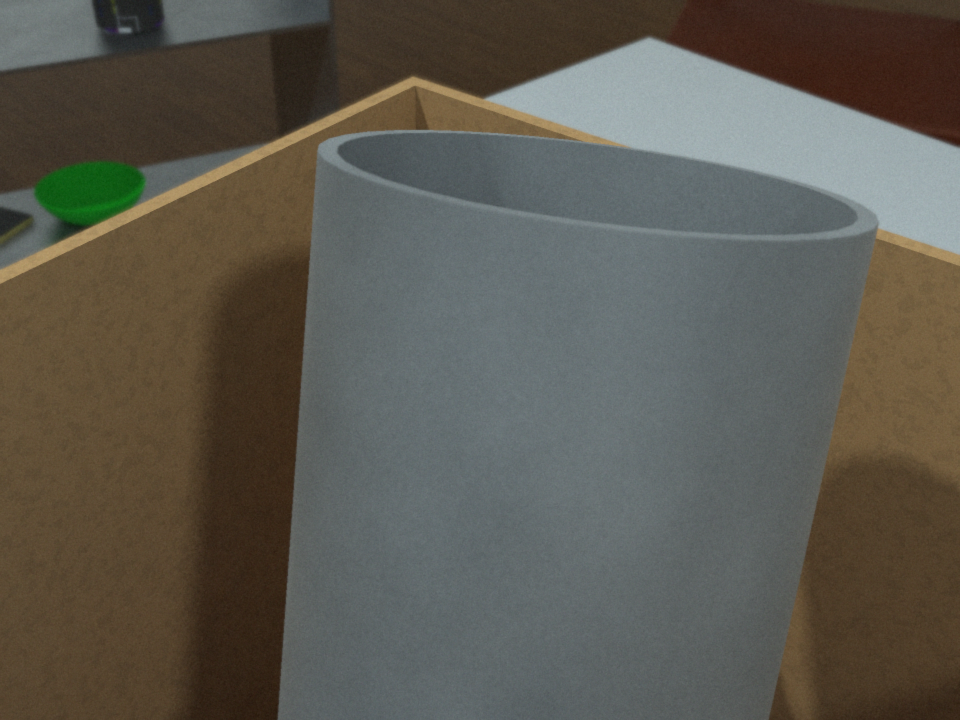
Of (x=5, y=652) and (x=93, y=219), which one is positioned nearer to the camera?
(x=5, y=652)

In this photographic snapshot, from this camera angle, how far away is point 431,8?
9.982 ft

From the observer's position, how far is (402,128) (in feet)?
1.034

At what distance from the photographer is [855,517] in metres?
0.289

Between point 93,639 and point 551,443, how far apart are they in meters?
0.185

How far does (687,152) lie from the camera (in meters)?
0.781

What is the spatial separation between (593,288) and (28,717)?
0.684 feet

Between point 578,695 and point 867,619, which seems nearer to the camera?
point 578,695

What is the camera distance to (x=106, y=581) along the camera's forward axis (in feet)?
0.942

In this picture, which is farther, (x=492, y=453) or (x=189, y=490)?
(x=189, y=490)

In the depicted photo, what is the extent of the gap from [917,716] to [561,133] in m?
0.180

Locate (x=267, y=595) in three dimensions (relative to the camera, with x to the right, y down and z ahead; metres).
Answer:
(-0.064, 0.071, 0.347)

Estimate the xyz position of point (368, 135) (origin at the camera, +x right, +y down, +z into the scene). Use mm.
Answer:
(-19, -39, 200)

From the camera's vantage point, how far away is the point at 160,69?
8.790ft

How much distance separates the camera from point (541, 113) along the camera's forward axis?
827 mm

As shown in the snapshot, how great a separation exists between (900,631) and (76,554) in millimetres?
207

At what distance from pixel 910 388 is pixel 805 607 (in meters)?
0.080

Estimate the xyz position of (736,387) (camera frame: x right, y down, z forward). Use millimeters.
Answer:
(34, 4, 154)

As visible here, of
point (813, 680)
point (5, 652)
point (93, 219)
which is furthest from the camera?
point (93, 219)

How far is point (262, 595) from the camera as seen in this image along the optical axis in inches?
13.58

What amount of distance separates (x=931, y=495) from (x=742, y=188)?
104 mm

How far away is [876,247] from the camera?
25.1cm

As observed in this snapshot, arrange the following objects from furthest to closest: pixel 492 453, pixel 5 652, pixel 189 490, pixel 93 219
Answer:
pixel 93 219 → pixel 189 490 → pixel 5 652 → pixel 492 453
